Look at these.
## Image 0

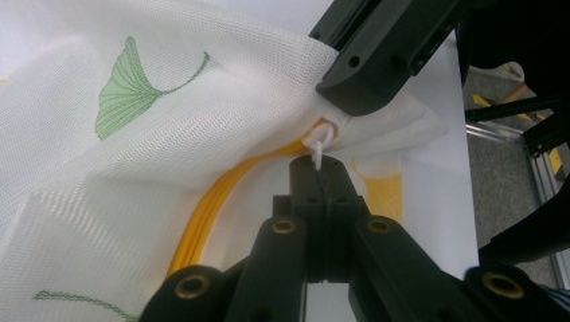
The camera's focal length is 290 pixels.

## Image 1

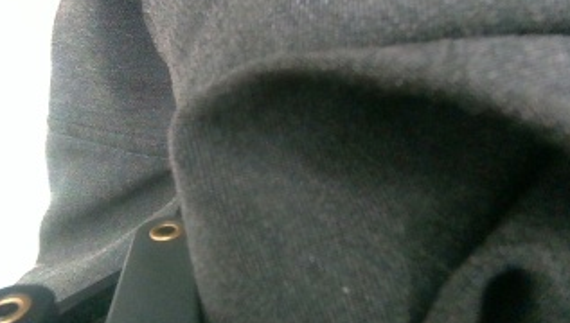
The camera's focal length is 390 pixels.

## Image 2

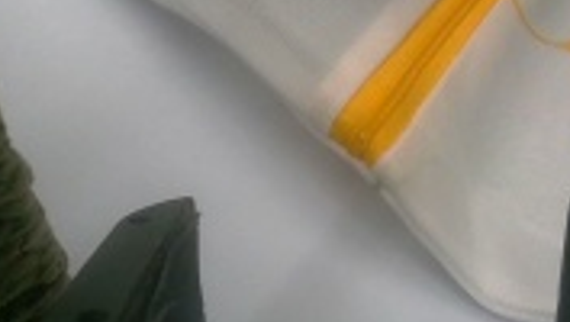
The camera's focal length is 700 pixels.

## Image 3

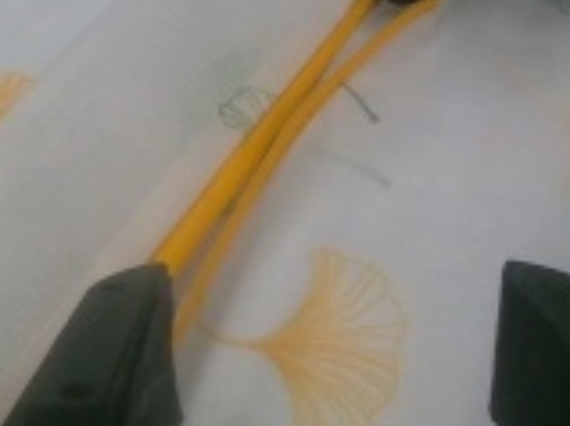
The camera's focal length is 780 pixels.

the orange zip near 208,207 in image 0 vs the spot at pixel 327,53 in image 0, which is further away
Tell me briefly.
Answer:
The orange zip near 208,207 in image 0 is more distant.
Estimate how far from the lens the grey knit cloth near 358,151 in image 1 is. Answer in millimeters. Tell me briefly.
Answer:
Approximately 62 mm.
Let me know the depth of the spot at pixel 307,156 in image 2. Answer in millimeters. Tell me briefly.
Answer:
181 mm or so.
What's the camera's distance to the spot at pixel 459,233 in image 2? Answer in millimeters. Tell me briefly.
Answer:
It's about 171 mm away.
